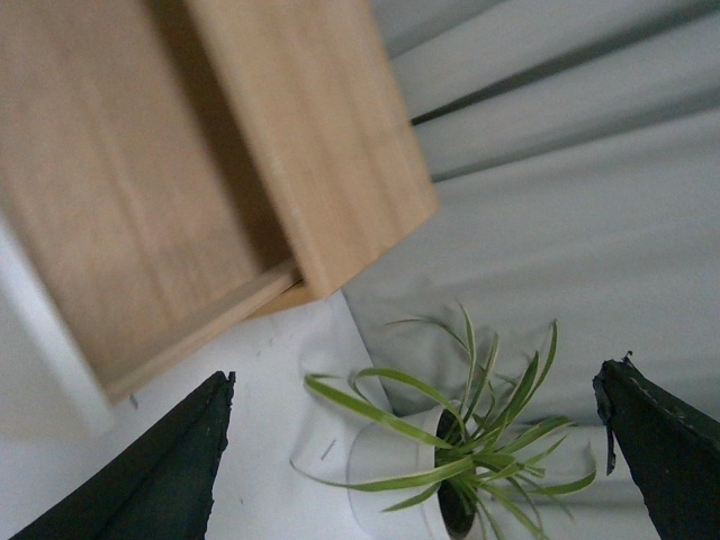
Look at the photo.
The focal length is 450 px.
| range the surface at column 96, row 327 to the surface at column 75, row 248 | 4.2 cm |
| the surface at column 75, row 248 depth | 22.8 cm |
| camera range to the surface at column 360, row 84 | 38.4 cm |
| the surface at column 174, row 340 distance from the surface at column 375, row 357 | 47.3 cm |
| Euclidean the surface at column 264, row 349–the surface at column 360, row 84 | 29.2 cm |
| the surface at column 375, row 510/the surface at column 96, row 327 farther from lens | the surface at column 375, row 510 |
